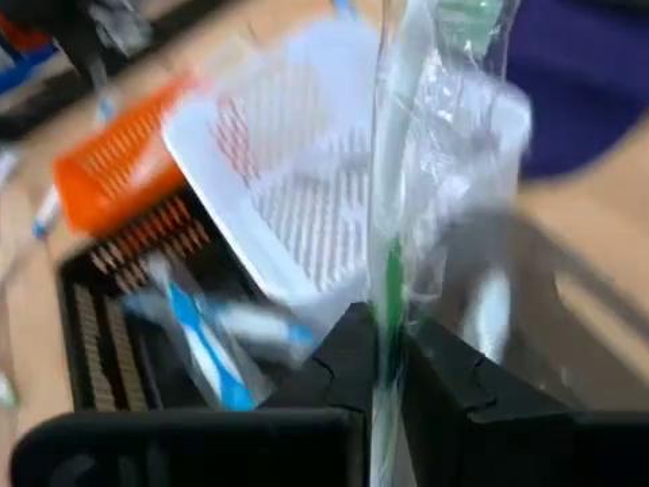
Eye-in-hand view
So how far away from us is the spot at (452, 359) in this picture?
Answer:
~7.2cm.
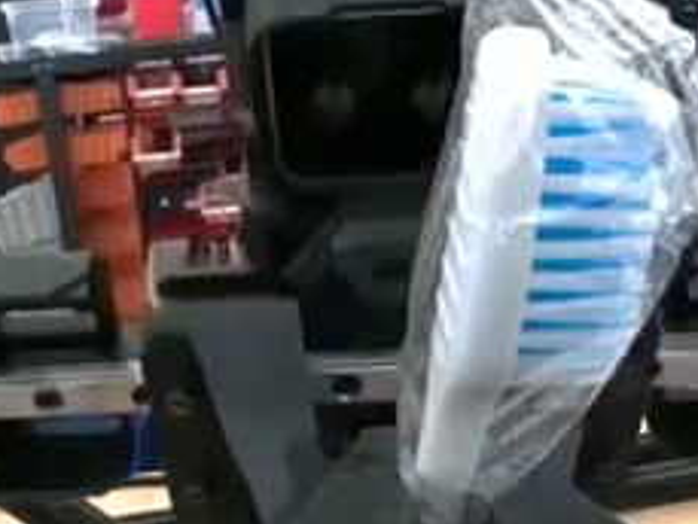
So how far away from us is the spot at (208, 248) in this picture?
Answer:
~228.0cm.
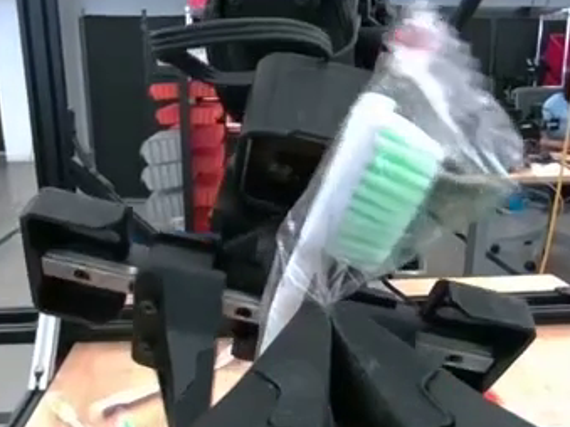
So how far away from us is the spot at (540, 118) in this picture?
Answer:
~285.2cm.
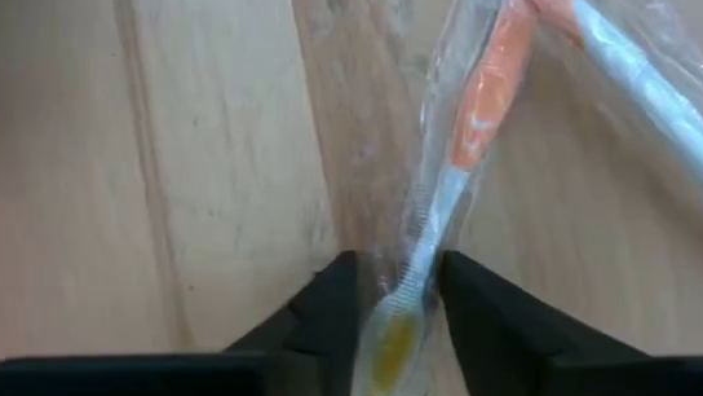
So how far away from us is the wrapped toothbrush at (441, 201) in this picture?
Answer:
~10.1cm.
